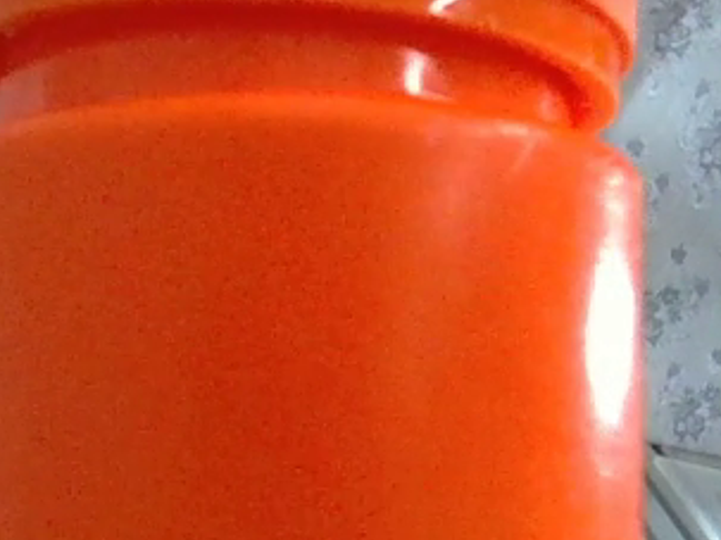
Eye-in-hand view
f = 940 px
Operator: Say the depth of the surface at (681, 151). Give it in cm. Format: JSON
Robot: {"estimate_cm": 66.5}
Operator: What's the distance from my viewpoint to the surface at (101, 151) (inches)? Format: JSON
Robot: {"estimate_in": 2.0}
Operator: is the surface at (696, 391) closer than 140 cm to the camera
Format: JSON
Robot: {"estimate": true}
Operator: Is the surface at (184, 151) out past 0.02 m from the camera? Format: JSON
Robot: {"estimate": true}
